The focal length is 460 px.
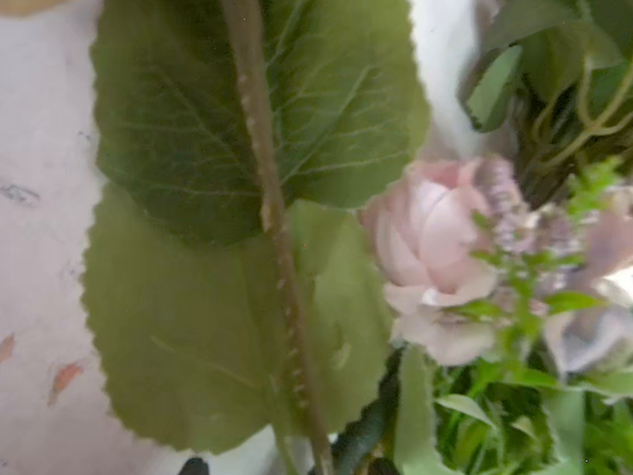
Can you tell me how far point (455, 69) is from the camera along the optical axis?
180mm

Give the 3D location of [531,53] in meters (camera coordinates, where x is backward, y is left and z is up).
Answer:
(-0.175, -0.080, 0.064)

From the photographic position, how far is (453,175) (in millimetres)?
108

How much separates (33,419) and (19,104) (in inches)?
2.18

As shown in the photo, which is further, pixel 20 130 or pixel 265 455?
pixel 265 455

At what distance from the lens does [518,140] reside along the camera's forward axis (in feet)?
0.646

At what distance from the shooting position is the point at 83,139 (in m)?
0.088

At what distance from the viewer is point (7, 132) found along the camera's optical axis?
7.9 cm

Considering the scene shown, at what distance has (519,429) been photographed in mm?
121

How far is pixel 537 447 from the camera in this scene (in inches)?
4.73

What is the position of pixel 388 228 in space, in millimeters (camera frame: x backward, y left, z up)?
(-110, -17, 2)

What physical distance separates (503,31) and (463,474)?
0.132 meters

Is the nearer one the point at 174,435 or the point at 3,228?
the point at 3,228

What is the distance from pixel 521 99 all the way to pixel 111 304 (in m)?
0.168

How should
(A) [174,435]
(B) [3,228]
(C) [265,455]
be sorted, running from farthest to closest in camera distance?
(C) [265,455] > (A) [174,435] > (B) [3,228]

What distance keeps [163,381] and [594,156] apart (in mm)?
149

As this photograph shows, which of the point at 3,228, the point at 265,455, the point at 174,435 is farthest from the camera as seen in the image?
the point at 265,455

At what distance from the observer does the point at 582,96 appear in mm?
156

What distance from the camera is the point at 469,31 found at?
187mm

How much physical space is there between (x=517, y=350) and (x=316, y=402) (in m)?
0.048

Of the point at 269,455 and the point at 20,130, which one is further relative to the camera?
the point at 269,455

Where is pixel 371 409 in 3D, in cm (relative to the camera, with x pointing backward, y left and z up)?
(-12.5, -1.4, -4.3)

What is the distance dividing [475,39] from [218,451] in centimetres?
17.2
